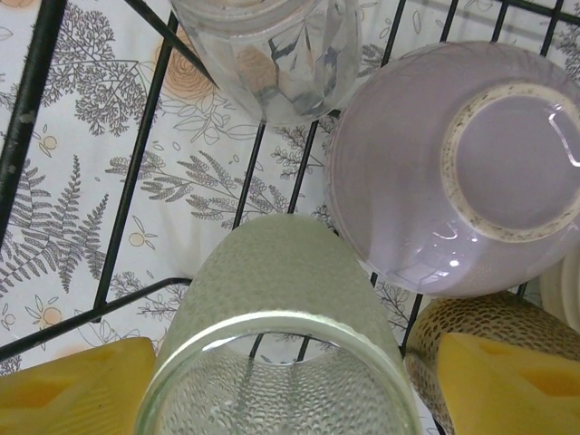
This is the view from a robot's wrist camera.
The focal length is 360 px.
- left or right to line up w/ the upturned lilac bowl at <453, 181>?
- The upturned lilac bowl at <453, 181>? right.
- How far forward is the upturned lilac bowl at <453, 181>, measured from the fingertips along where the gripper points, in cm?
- Close to 3.7 centimetres.
